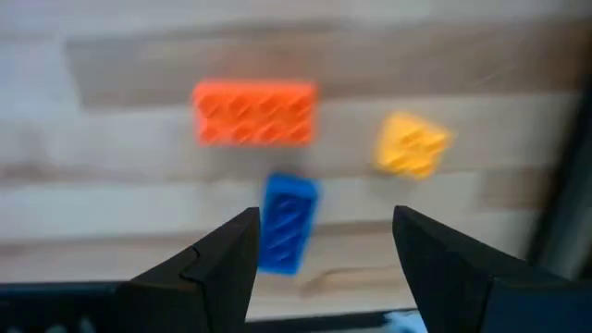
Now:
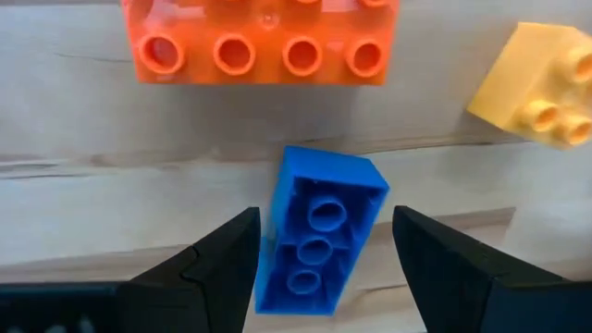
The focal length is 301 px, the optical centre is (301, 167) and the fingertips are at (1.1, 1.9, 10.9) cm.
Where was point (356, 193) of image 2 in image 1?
[300, 199]
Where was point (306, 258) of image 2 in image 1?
[277, 238]
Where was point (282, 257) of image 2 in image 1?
[266, 237]
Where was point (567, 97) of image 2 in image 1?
[413, 152]
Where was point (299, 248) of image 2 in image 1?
[273, 232]
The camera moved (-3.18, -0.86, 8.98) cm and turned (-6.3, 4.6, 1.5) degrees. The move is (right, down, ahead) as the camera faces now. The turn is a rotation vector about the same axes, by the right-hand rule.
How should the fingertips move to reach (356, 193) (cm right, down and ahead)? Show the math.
In image 1: (300, 199)
Lens distortion: small
Without the rotation = (300, 199) rotated by (6.3, -4.6, -1.5) degrees = (276, 166)
Parallax in x = 276 - 356 = -80 px
Pixels from centre = 276 - 301 = -25 px
Depth = (focal length · move right - pixels from centre · move ahead) / parallax = (301 · (-3.18) - (-25) · 8.98) / (-80) = (-957.18 - (-224.5)) / (-80) = -732.68 / (-80) = 9.2 cm
Right of the camera = (x - centre x) · depth / focal length = (356 - 301) · 9.2 / 301 = 1.7 cm
Down from the camera = (y - centre y) · depth / focal length = (193 - 167) · 9.2 / 301 = 0.8 cm
Offset = (right, down, depth) - fingertips = (1.7, 0.8, 9.2) - (1.1, 1.9, 10.9) = (0.6, -1.1, -1.7) cm
Would closing now pinch that exact spot? maybe
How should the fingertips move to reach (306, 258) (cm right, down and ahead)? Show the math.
In image 1: (277, 238)
Lens distortion: small
Without the rotation = (277, 238) rotated by (6.3, -4.6, -1.5) degrees = (255, 205)
Parallax in y = 205 - 258 = -53 px
Pixels from centre = 205 - 167 = 38 px
Depth = (focal length · move down - pixels from centre · move ahead) / parallax = (301 · (-0.86) - 38 · 8.98) / (-53) = (-258.86 - 341.24) / (-53) = -600.1 / (-53) = 11.3 cm
Right of the camera = (x - centre x) · depth / focal length = (306 - 301) · 11.3 / 301 = 0.2 cm
Down from the camera = (y - centre y) · depth / focal length = (258 - 167) · 11.3 / 301 = 3.4 cm
Offset = (right, down, depth) - fingertips = (0.2, 3.4, 11.3) - (1.1, 1.9, 10.9) = (-0.9, 1.5, 0.4) cm
Would closing now pinch that exact spot? maybe
